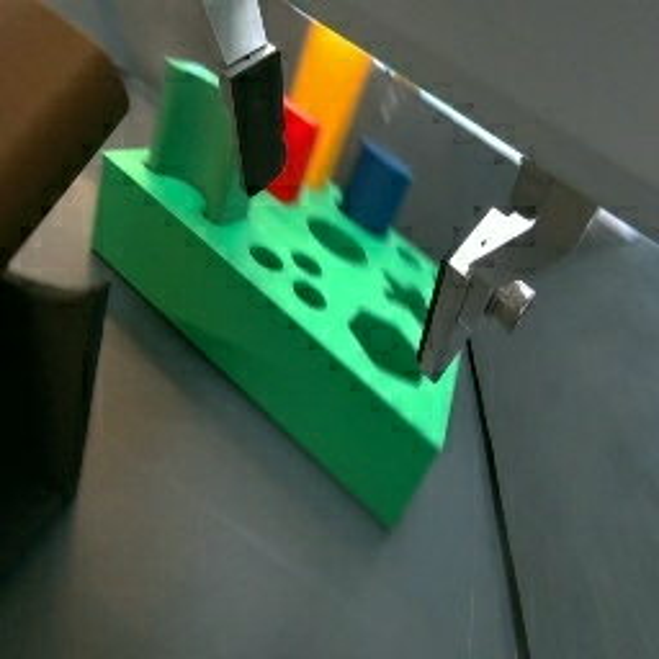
the surface at (158,395) depth from viewpoint - 8.1 in
viewer distance to the surface at (495,503) - 11.0 in
the surface at (359,132) vs the surface at (469,531) closest - the surface at (469,531)
depth to the surface at (217,395) - 8.9 in
the surface at (382,400) observed depth - 8.0 in
